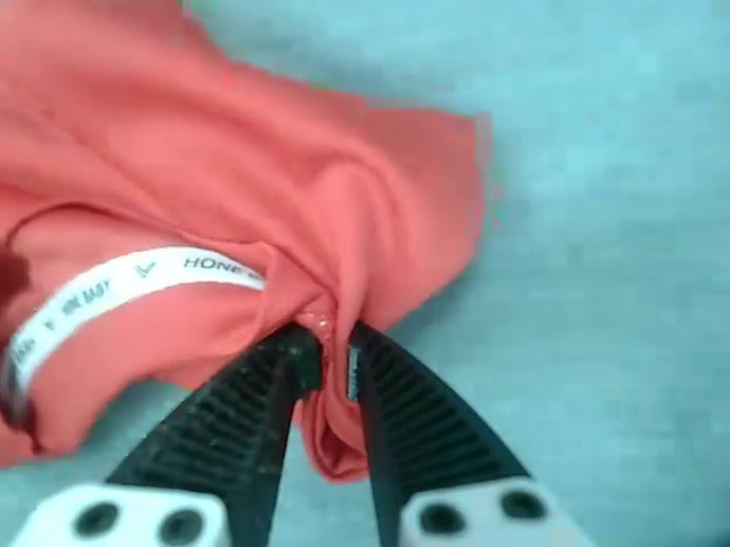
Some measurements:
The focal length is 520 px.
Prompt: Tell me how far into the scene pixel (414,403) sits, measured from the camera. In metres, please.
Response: 0.10 meters

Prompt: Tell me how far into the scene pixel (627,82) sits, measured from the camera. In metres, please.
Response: 0.14 meters

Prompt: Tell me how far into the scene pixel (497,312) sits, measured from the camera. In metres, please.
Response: 0.16 meters

